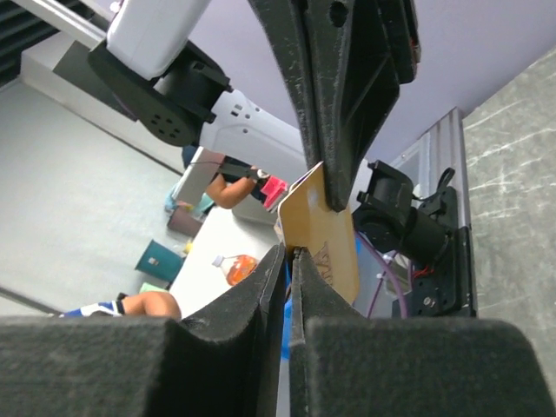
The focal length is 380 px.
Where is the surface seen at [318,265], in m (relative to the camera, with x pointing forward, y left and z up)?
(0.150, -0.016, -0.023)

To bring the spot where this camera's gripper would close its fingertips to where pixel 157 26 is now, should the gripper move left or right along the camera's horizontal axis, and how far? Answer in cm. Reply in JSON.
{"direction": "left", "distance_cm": 10.8}

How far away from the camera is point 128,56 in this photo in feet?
1.180

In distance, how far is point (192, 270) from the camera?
8.870 feet

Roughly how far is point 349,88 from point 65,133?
3427mm

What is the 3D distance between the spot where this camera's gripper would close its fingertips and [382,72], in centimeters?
10.7

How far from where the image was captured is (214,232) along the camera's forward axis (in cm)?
301.5

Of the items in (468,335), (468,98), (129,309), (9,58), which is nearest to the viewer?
(468,335)

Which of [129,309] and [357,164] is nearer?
[357,164]

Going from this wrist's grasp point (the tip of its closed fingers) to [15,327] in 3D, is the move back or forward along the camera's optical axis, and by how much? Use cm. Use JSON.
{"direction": "back", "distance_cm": 11.5}

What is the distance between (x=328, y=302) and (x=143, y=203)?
322.5 cm

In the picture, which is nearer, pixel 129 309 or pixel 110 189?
pixel 129 309

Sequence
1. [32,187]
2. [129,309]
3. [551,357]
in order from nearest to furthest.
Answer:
[551,357]
[129,309]
[32,187]

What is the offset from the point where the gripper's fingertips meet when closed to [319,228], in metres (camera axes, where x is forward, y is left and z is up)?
(0.006, -0.013, 0.010)

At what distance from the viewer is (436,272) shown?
46.3 cm

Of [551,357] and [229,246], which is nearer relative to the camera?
[551,357]

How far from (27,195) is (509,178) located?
3057 mm

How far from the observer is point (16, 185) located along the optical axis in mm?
2732

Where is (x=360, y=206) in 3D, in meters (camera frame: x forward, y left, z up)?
(0.429, -0.096, 0.003)

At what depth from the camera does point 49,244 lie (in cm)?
264.4

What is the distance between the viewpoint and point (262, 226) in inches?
122.42

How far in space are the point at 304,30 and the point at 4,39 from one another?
3.604 metres

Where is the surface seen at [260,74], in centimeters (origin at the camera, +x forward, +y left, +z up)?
(72.0, 3.3, 25.6)

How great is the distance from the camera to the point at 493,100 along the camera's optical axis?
568mm

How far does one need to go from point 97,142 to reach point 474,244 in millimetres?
3283

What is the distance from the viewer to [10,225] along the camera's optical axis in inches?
102.33

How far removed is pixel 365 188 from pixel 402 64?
0.259 meters
